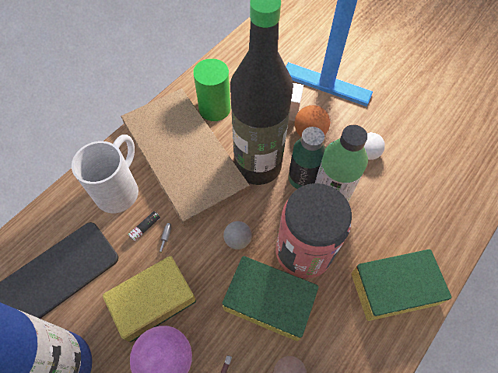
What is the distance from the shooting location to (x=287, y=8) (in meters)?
0.833

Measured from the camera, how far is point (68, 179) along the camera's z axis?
2.123 feet

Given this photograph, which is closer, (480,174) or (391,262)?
(391,262)

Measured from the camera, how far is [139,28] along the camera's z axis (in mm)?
1758

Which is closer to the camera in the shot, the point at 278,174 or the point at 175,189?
the point at 175,189

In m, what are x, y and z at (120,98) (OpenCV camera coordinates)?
(-0.492, -0.337, 1.582)

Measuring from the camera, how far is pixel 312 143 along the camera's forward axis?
545mm

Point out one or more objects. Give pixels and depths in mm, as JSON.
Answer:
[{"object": "battery", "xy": [144, 226], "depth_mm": 596}, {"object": "mug", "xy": [102, 166], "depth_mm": 616}]

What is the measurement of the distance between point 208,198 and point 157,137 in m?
0.137

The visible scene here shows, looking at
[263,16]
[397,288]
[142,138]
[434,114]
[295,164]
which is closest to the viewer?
[263,16]

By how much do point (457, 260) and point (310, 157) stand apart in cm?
25.8

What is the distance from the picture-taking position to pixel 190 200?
0.603 meters

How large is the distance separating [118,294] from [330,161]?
31.8 centimetres

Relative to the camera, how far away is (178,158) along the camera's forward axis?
636mm

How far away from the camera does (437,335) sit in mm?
1185

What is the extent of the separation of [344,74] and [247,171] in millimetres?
287

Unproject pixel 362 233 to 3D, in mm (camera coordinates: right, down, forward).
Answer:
(166, 69, 607)

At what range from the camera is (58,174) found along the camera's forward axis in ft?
4.674
